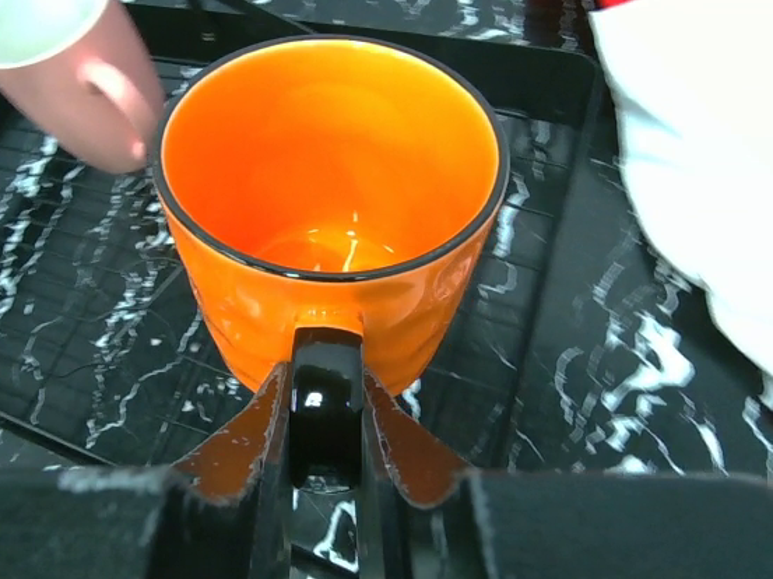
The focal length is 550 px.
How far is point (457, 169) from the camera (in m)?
0.159
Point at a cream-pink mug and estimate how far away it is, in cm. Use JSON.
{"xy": [60, 60], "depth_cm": 27.5}
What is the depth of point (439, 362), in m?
0.302
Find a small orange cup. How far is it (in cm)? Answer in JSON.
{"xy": [327, 202], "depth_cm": 19.4}
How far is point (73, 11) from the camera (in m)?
0.295
